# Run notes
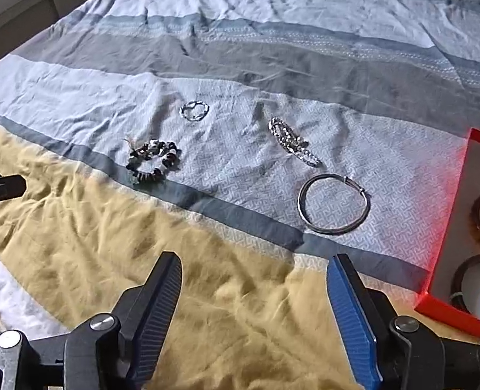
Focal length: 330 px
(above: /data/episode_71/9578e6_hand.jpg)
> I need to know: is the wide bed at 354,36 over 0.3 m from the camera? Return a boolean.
True
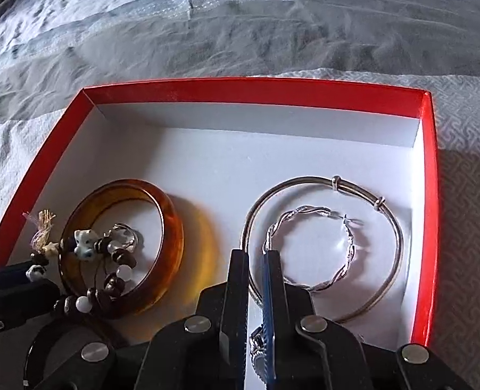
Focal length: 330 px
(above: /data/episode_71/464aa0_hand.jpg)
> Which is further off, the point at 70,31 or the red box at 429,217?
The point at 70,31, I'd say.
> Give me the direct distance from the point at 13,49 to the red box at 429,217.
0.702 m
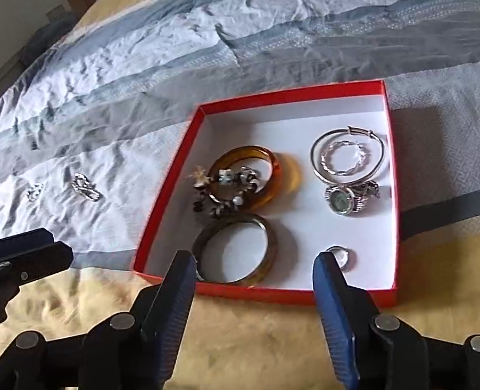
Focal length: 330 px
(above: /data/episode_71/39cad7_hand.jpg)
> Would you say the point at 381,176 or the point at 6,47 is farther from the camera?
The point at 6,47 is more distant.
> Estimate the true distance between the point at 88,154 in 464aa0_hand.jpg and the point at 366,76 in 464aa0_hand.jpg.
Close to 0.185 m.
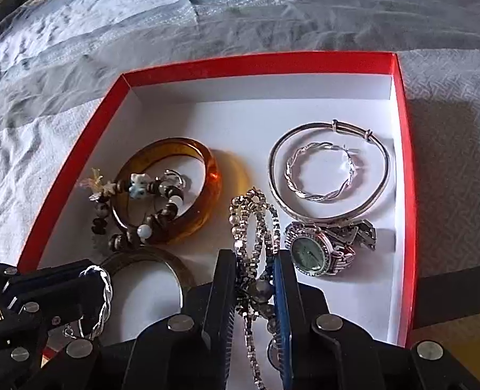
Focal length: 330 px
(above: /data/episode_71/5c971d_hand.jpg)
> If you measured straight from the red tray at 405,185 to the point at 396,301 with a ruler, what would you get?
My estimate is 0.052 m.
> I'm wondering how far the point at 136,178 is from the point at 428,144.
0.180 m
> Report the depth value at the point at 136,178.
0.201 m, roughly.
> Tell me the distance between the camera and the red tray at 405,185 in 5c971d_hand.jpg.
It's roughly 0.133 m from the lens.
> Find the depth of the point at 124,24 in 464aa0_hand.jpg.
0.346 m or so.
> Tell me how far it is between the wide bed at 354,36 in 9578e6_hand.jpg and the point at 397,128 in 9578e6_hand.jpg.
Around 0.278 m.
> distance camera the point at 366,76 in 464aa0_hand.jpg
Roughly 0.179 m.
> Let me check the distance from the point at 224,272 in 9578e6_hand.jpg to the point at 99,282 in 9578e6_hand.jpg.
Just about 0.119 m.
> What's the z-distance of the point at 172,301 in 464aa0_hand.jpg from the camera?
Maybe 0.143 m.
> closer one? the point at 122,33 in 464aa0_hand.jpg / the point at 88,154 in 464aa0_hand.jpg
Looks like the point at 88,154 in 464aa0_hand.jpg.
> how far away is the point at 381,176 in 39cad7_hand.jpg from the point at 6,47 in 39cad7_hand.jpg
approx 2.307 m
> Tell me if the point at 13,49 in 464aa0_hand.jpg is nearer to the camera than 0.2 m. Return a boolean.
False
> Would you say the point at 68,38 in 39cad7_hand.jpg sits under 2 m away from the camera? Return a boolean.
True
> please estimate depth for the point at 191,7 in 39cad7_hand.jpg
Approximately 0.857 m.
